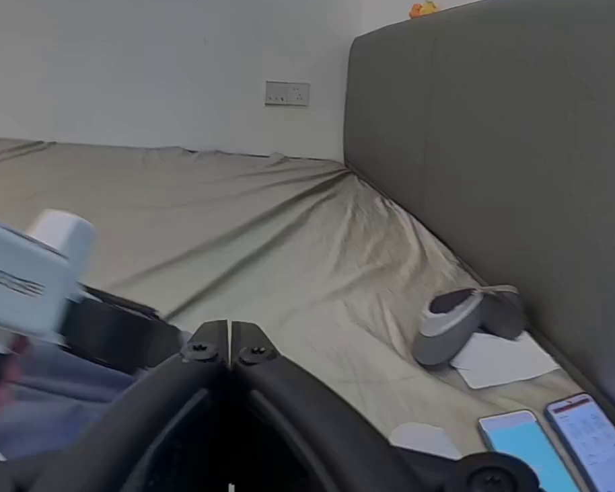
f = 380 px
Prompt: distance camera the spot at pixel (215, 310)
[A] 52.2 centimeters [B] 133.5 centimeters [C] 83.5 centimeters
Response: [A]

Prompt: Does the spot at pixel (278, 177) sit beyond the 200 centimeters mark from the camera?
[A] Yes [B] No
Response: [B]

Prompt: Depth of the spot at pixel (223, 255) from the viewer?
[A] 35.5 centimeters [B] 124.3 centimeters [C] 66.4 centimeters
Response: [C]

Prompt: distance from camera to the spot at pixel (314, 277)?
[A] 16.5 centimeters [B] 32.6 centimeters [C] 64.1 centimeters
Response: [C]

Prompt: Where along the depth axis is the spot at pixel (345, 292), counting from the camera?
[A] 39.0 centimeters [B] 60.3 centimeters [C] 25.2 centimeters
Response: [B]

